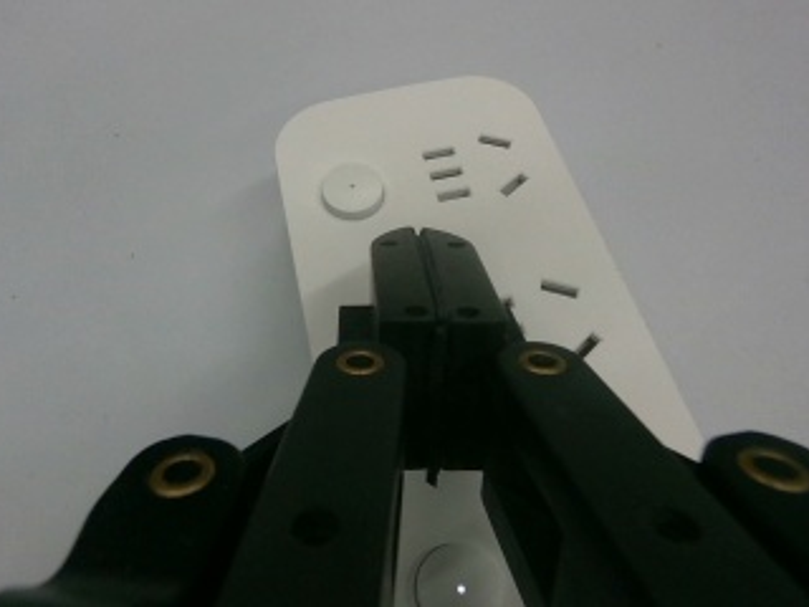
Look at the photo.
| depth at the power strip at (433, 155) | 13.3 centimetres |
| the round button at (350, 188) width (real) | 1.4 centimetres |
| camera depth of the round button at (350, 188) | 12.6 centimetres |
